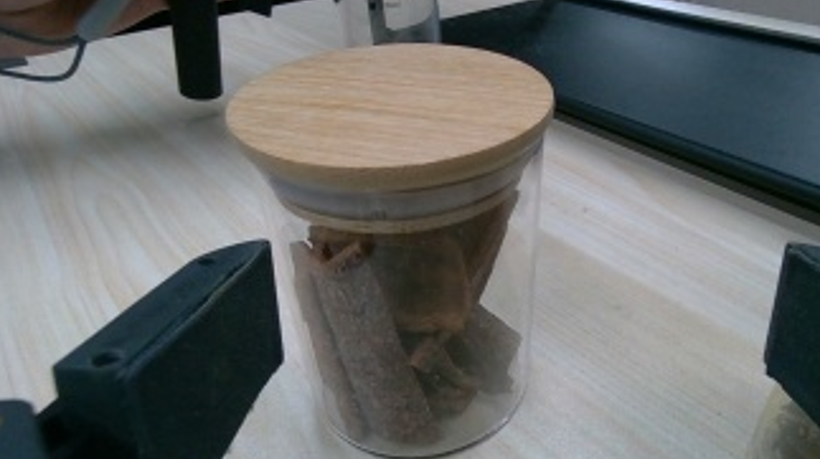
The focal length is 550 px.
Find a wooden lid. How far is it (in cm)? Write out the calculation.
Pixel: (394, 117)
Edge pixels: (227, 124), (551, 110)
Size in pixels = sqrt((551 - 227)**2 + (124 - 110)**2) = 324 px
Physical size ~ 6.4 cm
Distance = focal length * physical size / size in pixels = 550 * 6.4 / 324 = 10.9 cm
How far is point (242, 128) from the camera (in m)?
0.106
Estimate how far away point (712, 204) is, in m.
0.241
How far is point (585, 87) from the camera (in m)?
0.330
